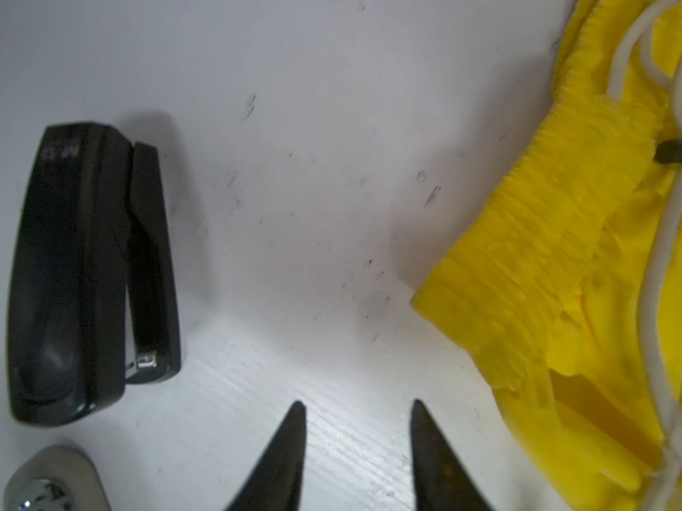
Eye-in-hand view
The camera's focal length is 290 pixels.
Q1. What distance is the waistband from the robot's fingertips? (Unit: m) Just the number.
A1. 0.094

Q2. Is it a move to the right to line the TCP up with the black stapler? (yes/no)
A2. No.

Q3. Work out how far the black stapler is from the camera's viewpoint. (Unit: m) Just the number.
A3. 0.096

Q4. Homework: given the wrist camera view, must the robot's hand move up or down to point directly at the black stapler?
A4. up

